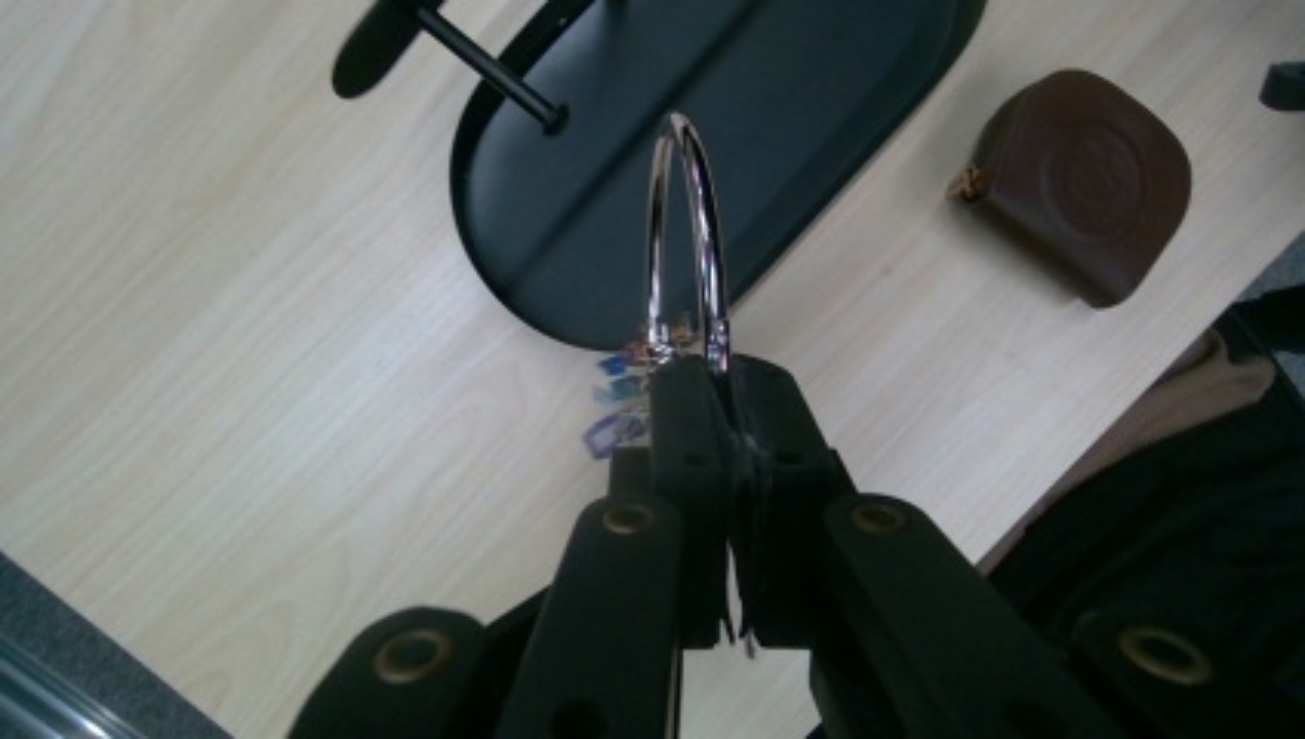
<question>From where this photo was taken, how far away is the embossed pouch? Round it. Tell me briefly.</question>
<answer>Maybe 0.31 m.</answer>
<question>teleop here, will the embossed pouch fit between the pads at 0.08 m open?</question>
<answer>No</answer>
